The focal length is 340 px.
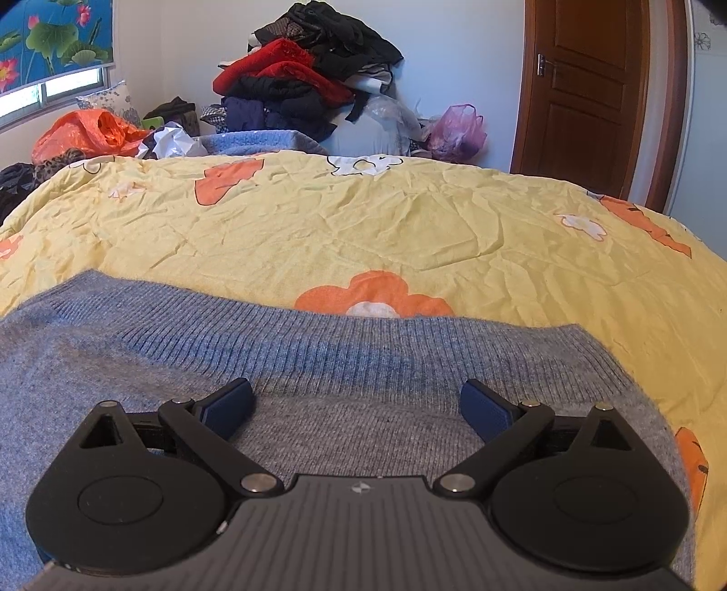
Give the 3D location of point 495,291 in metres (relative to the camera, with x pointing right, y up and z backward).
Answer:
(0.092, 0.010, -0.218)

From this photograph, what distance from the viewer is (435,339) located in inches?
6.49

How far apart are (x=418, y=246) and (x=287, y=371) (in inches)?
6.27

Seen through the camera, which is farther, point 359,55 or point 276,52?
point 359,55

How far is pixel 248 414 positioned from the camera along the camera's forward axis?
0.12 meters

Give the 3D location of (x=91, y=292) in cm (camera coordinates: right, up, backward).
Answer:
(-19.8, 0.9, -19.1)

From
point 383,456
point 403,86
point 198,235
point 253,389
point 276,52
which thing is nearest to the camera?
point 383,456

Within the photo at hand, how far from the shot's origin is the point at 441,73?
1622 millimetres

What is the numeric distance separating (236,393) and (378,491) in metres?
0.07

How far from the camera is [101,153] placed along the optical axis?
0.58m

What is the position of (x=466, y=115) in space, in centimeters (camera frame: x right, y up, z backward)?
(55.2, 98.5, -149.9)

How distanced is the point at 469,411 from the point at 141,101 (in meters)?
2.87

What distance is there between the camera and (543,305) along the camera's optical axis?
0.20 meters

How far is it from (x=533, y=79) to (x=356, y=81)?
3.441ft

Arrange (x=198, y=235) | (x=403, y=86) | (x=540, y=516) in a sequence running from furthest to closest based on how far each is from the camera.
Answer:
1. (x=403, y=86)
2. (x=198, y=235)
3. (x=540, y=516)

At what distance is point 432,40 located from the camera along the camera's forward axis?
59.39 inches

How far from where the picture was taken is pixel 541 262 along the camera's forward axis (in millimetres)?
245

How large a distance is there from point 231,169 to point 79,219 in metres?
0.23

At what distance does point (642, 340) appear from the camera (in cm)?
17.0

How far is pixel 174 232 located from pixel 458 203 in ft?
0.94

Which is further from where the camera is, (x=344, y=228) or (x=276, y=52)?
(x=276, y=52)

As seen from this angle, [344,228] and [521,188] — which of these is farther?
[521,188]

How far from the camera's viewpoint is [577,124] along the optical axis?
1522mm
